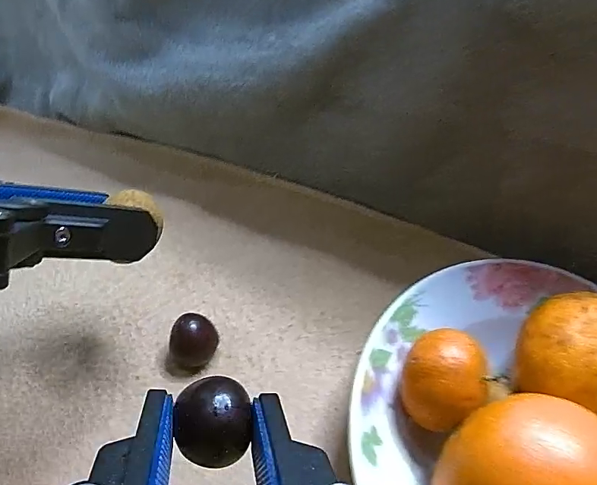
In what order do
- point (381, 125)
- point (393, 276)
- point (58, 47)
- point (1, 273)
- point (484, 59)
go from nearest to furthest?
point (1, 273) < point (484, 59) < point (381, 125) < point (393, 276) < point (58, 47)

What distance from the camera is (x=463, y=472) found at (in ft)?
0.400

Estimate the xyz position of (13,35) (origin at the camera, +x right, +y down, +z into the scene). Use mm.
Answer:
(-235, -190, 323)

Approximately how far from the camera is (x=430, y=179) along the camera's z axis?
0.224 m

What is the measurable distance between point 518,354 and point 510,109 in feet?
0.337

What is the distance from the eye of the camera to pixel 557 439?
112 millimetres

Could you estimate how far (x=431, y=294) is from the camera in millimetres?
202

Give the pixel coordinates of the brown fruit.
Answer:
[133, 200]

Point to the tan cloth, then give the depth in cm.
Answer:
(52, 401), 17.4 cm

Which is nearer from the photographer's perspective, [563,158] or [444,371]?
[444,371]

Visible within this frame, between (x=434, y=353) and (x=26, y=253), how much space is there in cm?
13.4

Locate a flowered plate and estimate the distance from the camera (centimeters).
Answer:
(386,356), 17.7 centimeters

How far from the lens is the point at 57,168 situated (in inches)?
12.05

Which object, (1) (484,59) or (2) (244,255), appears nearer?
(1) (484,59)

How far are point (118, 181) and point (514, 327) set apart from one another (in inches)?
10.04

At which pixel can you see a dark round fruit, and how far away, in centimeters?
(213, 420), 10.7 centimeters

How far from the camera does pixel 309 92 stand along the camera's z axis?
0.722ft

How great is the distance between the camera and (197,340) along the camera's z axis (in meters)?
0.189

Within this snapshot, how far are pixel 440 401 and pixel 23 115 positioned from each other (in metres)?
0.373

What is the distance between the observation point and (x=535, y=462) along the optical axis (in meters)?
0.109

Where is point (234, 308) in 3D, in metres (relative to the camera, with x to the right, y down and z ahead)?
(-0.031, 0.032, 0.223)
